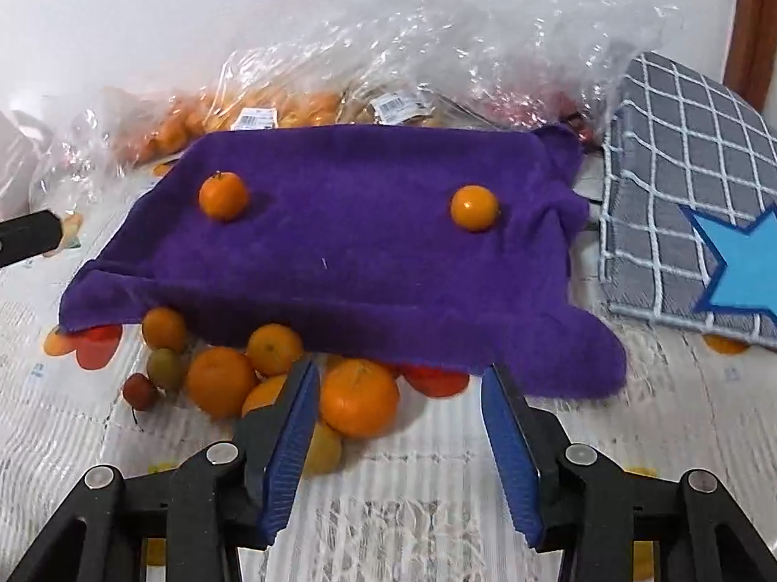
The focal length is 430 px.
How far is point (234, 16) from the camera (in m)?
0.449
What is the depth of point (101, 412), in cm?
21.5
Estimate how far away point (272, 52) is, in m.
0.438
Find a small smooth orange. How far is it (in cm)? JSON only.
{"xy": [473, 207], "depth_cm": 29.4}
